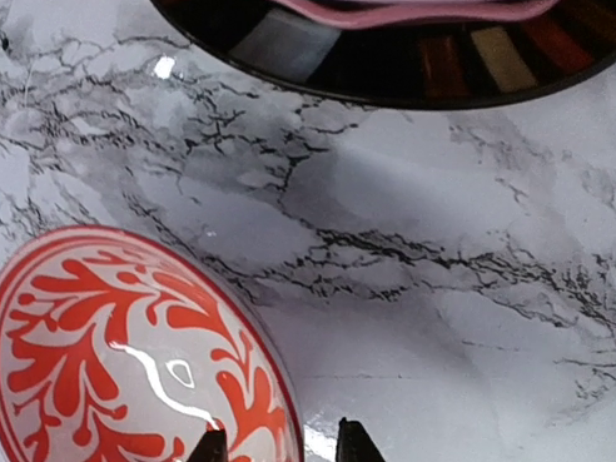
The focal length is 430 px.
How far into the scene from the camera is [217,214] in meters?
0.16

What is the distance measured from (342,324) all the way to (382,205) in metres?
0.04

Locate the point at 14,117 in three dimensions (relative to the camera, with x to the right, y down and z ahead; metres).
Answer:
(-0.148, -0.058, 0.178)

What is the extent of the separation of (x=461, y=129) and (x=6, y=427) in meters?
0.19

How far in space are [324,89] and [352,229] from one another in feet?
0.16

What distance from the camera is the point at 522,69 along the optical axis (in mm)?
108

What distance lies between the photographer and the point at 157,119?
0.16 metres

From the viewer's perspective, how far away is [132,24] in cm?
16.3

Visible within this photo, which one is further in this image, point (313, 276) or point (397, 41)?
point (313, 276)

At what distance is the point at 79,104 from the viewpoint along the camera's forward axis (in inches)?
6.64

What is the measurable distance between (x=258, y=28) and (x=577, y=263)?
133mm

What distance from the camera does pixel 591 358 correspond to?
0.13 metres

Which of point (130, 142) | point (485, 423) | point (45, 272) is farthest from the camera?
point (130, 142)

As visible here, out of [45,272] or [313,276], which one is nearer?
[45,272]

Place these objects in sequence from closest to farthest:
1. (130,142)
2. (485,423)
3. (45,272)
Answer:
(45,272) → (485,423) → (130,142)

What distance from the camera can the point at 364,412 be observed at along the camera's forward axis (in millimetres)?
146

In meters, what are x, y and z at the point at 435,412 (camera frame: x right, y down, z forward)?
(0.046, 0.064, 0.141)

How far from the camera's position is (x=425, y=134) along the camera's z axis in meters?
0.14

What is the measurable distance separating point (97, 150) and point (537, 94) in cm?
16.6

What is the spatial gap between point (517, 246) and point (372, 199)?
53mm

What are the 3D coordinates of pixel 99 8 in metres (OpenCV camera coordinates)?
(-0.096, -0.105, 0.167)

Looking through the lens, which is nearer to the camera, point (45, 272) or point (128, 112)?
point (45, 272)

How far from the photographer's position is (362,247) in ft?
0.48
